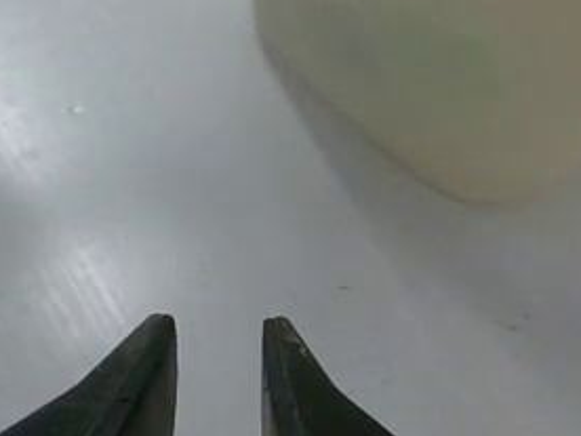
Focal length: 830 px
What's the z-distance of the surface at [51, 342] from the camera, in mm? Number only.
360
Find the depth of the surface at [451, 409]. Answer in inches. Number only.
15.0
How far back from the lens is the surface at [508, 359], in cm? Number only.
39.2
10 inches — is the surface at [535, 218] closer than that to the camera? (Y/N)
N.
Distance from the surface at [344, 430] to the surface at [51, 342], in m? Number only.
0.292
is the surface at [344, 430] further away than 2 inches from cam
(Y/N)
Y.
